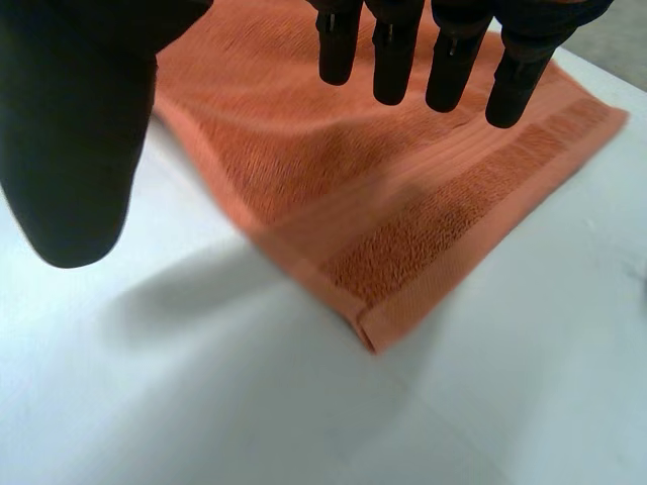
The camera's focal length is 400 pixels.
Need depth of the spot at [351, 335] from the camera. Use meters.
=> 0.162
